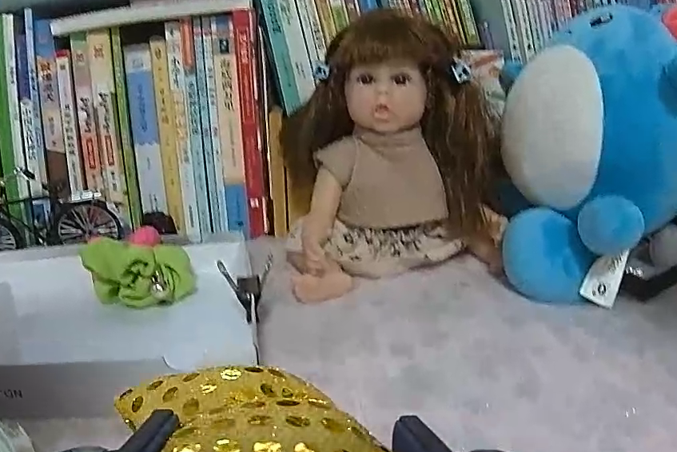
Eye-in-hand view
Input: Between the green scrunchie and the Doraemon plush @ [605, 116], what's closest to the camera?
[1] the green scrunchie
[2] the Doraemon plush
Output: 2
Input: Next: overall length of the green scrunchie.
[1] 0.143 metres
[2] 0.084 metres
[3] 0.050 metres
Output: 2
